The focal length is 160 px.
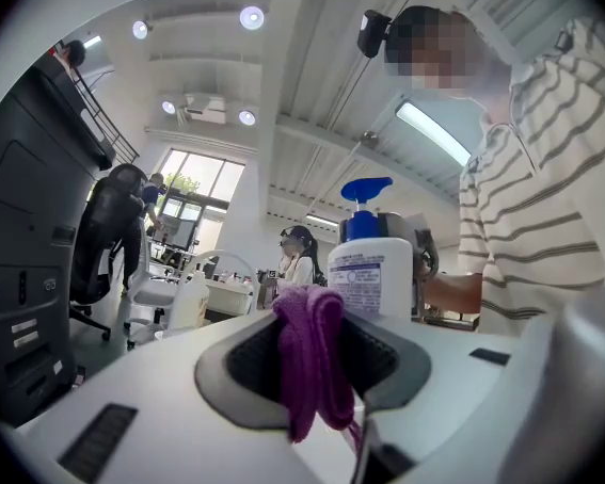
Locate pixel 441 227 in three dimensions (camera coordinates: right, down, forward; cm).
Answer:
(360.1, -32.4, 341.5)

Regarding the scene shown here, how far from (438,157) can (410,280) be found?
8.679 feet

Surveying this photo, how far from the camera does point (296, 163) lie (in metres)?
2.59

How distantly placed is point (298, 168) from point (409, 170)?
6.039 ft

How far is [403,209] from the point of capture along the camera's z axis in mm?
3159

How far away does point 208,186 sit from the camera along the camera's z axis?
4747mm

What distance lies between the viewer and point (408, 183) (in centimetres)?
211.9

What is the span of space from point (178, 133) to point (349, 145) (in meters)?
5.64

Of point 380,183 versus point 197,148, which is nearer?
point 380,183

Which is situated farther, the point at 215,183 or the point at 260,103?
the point at 215,183

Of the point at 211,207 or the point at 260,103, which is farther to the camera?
the point at 211,207

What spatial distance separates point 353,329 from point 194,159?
259.91 inches

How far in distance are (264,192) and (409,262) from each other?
3484 mm

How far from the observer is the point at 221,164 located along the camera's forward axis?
4868mm

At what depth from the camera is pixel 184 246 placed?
197.1 centimetres

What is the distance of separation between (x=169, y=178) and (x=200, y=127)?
2.00 meters

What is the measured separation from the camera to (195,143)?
14.229ft

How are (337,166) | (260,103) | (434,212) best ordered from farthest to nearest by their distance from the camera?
(434,212) → (337,166) → (260,103)

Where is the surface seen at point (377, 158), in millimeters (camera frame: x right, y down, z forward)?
(1010, -1124, 1897)

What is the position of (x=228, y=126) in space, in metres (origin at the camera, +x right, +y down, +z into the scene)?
(-2.445, -3.760, 4.298)

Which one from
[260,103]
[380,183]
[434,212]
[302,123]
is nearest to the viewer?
[380,183]

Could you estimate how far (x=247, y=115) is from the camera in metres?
3.72

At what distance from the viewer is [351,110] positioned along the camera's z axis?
4.683ft
